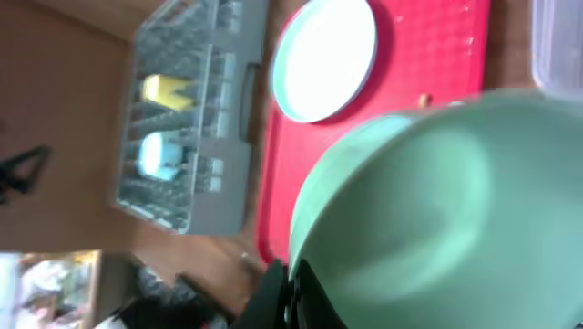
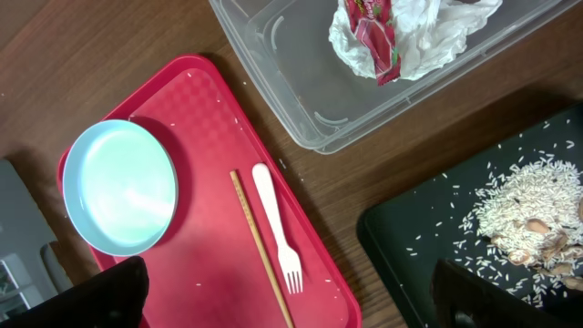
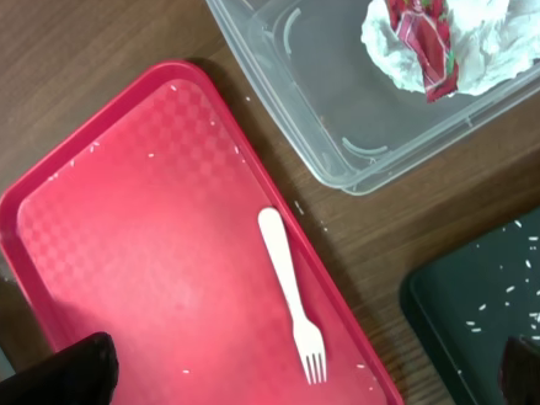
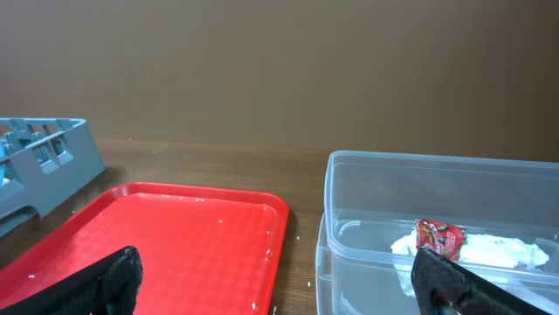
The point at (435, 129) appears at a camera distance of 56.9cm.
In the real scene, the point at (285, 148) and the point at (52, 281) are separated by 45.3cm, point to point.
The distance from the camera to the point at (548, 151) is 55.0cm.
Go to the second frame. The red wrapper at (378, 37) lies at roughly 29.0cm from the camera.
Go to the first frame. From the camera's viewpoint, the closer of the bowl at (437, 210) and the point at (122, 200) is the bowl at (437, 210).
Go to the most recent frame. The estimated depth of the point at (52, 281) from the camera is 31.6cm.
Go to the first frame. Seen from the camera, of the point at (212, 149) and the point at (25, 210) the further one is the point at (25, 210).
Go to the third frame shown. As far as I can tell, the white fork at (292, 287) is 35.5cm from the camera.
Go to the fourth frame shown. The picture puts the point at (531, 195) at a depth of 33.9cm.
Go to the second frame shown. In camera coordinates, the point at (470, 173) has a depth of 31.4cm.
